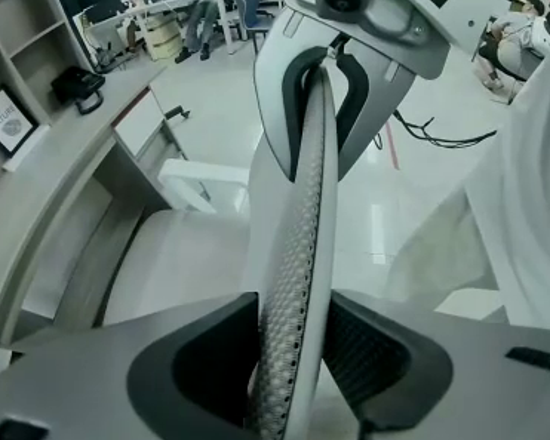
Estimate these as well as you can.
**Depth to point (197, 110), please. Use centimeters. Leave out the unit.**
170.4

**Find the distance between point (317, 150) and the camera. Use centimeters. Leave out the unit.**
10.7

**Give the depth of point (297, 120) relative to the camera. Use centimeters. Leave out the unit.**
12.6

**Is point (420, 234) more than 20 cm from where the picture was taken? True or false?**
True.

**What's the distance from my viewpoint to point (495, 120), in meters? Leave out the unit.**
1.237

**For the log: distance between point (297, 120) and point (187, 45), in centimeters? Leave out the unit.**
333.2

